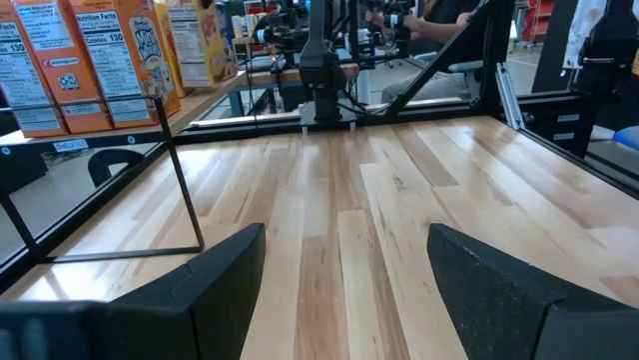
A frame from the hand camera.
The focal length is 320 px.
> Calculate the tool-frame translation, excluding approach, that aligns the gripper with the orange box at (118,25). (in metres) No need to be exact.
Go 0.19 m left and 0.09 m up.
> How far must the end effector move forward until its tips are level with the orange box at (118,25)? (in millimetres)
217 mm along the approach axis.
